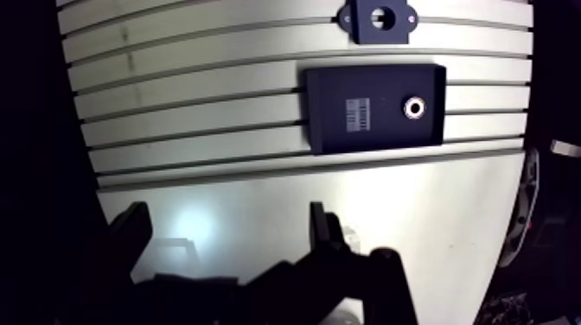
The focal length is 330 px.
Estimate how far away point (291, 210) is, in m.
0.546
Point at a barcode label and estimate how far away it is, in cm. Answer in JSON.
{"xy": [358, 105], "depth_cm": 47.8}
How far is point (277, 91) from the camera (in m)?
0.480
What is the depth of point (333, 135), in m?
0.496
